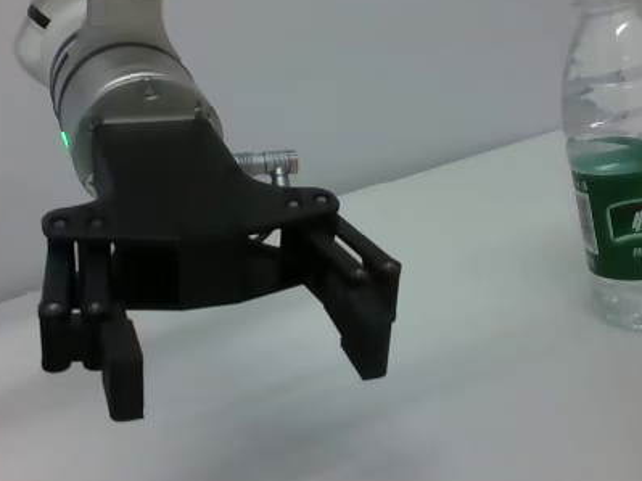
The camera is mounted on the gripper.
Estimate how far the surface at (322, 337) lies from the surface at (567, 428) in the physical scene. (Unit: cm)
approximately 18.7cm
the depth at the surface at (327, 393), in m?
approximately 0.490m
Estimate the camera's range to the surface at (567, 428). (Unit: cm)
approximately 40.4cm
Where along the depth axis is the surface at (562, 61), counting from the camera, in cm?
approximately 87.5cm
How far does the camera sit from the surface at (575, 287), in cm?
approximately 54.0cm
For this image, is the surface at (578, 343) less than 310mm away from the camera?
no
